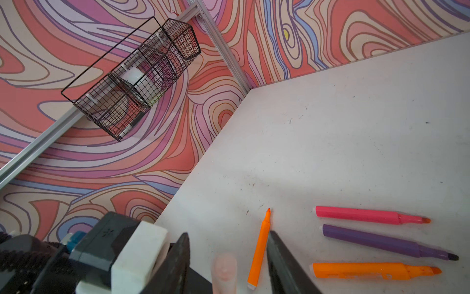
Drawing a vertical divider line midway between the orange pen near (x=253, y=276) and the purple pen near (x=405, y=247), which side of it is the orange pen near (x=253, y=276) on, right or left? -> left
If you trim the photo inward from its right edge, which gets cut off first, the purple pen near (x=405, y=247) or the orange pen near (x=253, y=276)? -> the purple pen
